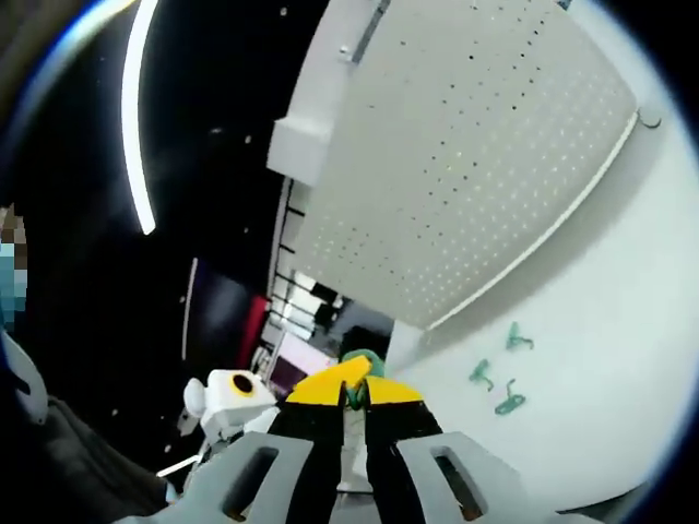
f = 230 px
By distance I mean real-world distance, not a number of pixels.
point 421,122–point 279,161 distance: 2988 millimetres.
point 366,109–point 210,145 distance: 2380 millimetres.
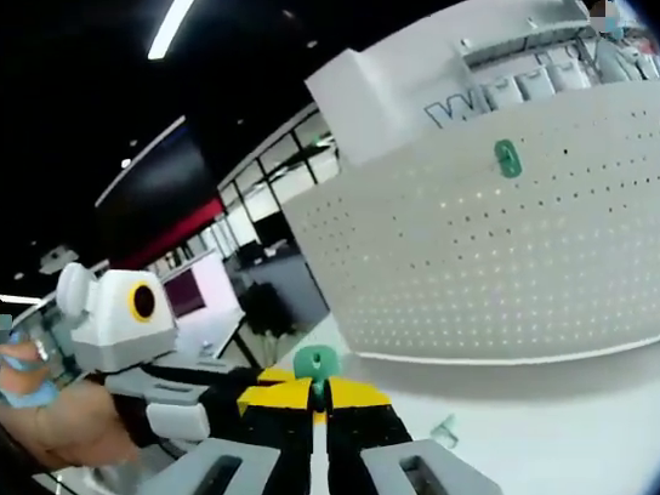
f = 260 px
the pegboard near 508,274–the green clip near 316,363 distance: 296 millimetres.
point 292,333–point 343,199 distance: 2492 millimetres.
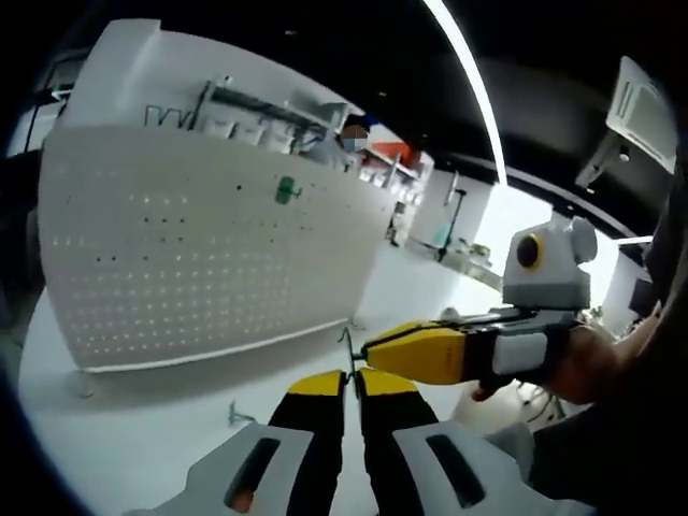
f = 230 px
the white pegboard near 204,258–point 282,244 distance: 136 millimetres.
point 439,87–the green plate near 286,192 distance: 3140 millimetres.
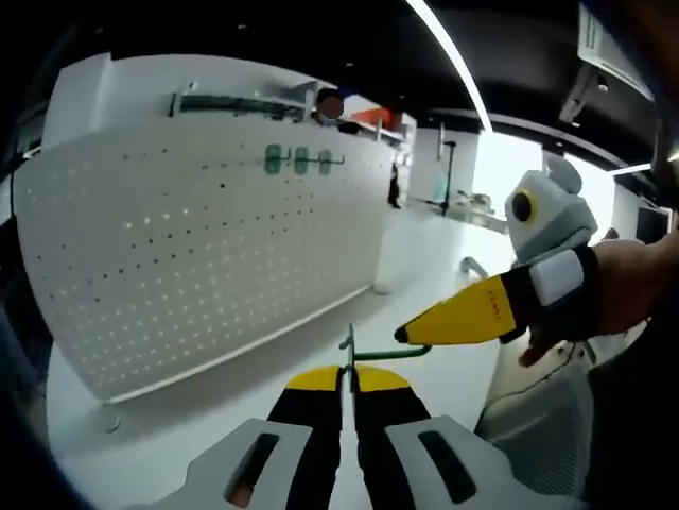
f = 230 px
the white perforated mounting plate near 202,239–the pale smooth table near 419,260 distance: 743 millimetres.
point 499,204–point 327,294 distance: 5257 millimetres.
